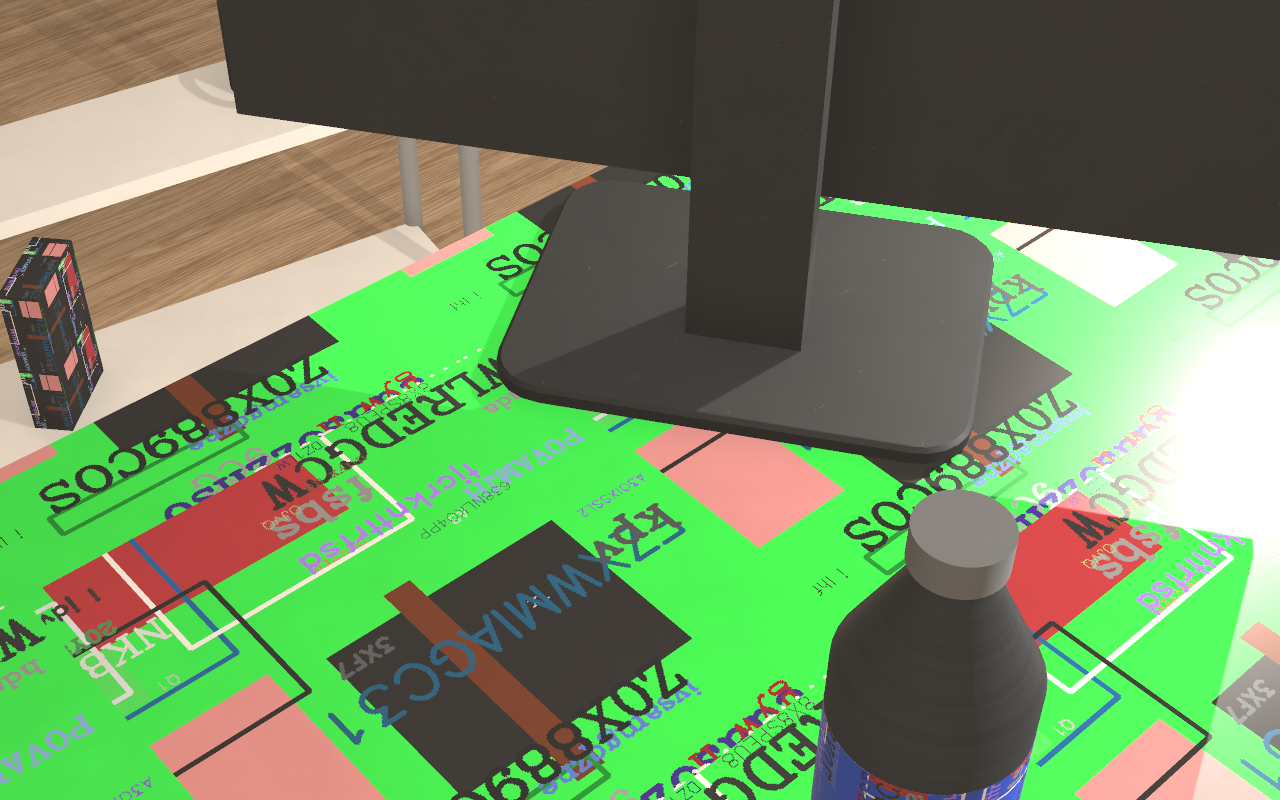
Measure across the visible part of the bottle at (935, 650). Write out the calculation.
Physical size ≈ 6.2 cm
Endpoints: (833, 637), (1045, 664)
Size in the image = √((1045 − 833)² + (664 − 637)²) = 214 px
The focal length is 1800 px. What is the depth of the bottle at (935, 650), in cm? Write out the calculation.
Depth = focal length × physical size / size in the image = 1800 × 6.2 / 214 = 52.1 cm
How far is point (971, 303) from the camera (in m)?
0.87
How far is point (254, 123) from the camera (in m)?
1.72
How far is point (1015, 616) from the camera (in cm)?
51.6
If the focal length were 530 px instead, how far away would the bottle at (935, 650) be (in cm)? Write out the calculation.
Depth = focal length × physical size / size in the image = 530 × 6.2 / 214 = 15.4 cm
